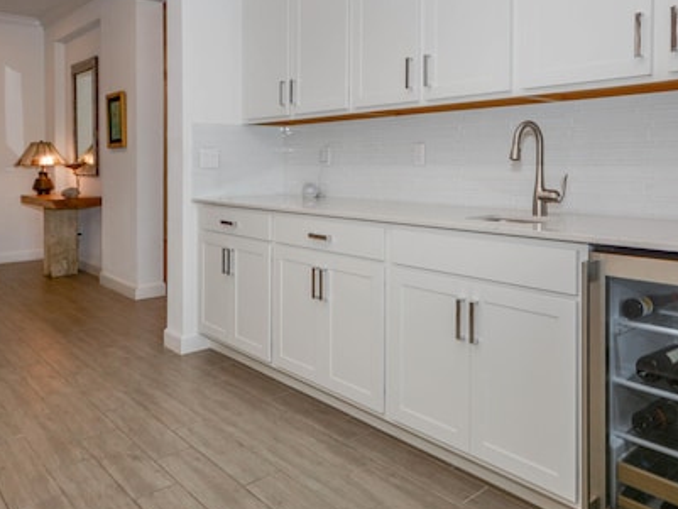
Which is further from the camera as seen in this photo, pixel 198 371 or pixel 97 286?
pixel 97 286

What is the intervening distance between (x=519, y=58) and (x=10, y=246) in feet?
23.0

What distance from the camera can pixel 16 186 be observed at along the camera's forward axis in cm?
767

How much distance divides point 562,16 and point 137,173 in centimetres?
425

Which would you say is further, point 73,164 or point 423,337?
point 73,164

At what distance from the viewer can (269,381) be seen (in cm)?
340

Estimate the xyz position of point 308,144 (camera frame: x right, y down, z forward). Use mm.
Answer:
(-183, -691, 4039)

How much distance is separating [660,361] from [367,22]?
80.9 inches

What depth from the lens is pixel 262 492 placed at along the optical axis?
2220 mm

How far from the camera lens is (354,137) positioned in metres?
3.67

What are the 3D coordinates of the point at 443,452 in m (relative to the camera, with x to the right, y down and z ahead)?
(0.40, 0.76, 2.37)

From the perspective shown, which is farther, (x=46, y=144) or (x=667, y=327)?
(x=46, y=144)

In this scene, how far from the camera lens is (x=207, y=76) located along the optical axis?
392 centimetres

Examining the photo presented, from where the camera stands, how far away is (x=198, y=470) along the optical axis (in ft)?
7.89

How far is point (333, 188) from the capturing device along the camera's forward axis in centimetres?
384

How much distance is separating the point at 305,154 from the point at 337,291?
4.97ft

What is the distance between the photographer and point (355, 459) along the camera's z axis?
244 cm

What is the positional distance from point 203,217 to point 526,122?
2158mm

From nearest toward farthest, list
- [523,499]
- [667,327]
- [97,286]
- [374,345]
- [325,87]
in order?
[667,327]
[523,499]
[374,345]
[325,87]
[97,286]

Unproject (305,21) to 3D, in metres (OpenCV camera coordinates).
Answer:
(-0.17, -1.24, 3.43)

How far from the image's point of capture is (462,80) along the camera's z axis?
2535 mm

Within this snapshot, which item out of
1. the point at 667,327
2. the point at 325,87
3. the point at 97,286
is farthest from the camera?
the point at 97,286

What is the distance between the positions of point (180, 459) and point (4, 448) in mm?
733
